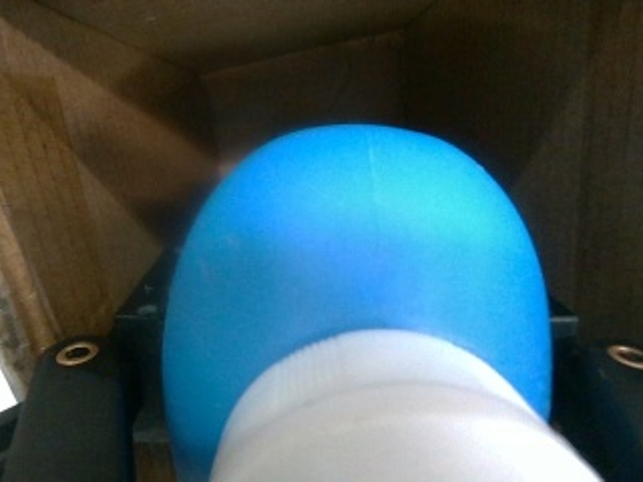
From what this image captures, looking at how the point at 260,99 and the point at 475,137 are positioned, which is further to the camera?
the point at 260,99

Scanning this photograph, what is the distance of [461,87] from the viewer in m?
0.139

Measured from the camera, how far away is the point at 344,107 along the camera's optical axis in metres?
0.203

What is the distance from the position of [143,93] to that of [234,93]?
8.3 cm

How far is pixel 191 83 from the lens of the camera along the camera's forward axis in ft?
0.574

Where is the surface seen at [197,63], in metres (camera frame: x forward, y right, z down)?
(0.166, -0.048, -0.069)

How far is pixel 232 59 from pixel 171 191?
69mm

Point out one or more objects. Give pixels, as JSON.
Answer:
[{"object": "rounded blue bottle", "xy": [358, 262]}, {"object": "white ribbed cap", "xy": [398, 412]}]

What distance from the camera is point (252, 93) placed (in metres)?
0.200

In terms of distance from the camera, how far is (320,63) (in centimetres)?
19.7

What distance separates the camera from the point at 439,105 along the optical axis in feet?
0.518

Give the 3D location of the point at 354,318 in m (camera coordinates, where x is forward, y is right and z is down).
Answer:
(0.069, 0.005, 0.012)

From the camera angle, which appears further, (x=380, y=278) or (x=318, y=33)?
(x=318, y=33)

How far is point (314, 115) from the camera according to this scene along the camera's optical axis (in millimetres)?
203

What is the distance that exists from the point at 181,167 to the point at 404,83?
0.103m

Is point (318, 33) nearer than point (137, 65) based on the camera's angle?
No

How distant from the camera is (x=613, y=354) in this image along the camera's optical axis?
0.074 metres

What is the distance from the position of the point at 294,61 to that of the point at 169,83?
0.070 meters
